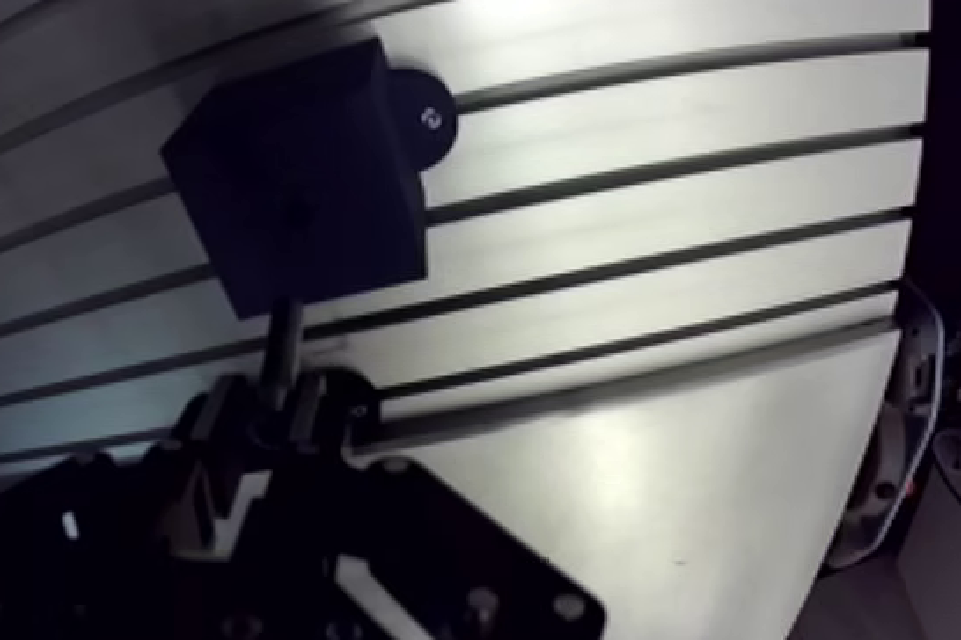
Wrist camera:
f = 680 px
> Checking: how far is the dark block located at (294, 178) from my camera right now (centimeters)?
Maybe 21.7 centimeters.
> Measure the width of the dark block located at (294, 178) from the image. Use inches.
That'd be about 3.0 inches.
